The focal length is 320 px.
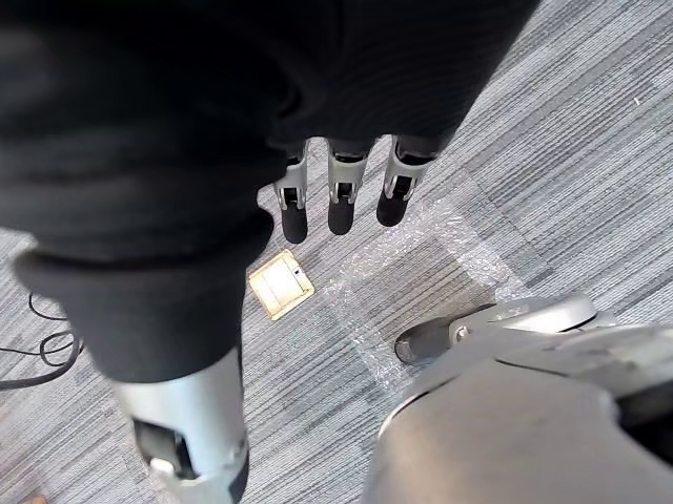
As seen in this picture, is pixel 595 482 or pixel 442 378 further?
pixel 442 378

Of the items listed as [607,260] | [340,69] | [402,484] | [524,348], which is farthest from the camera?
[607,260]

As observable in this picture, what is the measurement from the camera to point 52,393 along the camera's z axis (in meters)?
0.750

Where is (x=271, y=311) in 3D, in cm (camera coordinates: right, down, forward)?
(-10.9, 9.0, 61.1)

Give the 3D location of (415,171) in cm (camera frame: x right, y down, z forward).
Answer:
(3.9, -4.1, 13.9)

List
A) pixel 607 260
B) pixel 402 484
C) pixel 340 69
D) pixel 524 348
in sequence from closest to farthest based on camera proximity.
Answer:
pixel 340 69 → pixel 402 484 → pixel 524 348 → pixel 607 260

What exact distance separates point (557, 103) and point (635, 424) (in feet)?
2.176

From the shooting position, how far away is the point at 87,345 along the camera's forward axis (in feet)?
0.205

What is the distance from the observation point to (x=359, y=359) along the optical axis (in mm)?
565

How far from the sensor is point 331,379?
0.575 meters

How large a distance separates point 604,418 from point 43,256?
0.401ft

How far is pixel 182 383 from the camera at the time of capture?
6.9 cm

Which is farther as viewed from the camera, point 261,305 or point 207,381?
point 261,305

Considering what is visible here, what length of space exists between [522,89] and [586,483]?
2.269 feet

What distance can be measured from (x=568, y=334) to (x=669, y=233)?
0.535m

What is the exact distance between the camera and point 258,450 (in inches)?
23.69

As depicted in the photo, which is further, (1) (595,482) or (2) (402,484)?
(2) (402,484)

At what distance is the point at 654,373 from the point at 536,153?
0.581 metres

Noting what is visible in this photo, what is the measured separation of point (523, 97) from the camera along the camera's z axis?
1.860ft

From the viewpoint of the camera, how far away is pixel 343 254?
60.0 cm

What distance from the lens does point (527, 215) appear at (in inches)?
21.35

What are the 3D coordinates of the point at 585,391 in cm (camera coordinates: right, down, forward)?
(7.4, 3.7, 9.1)

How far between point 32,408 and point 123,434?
305 mm
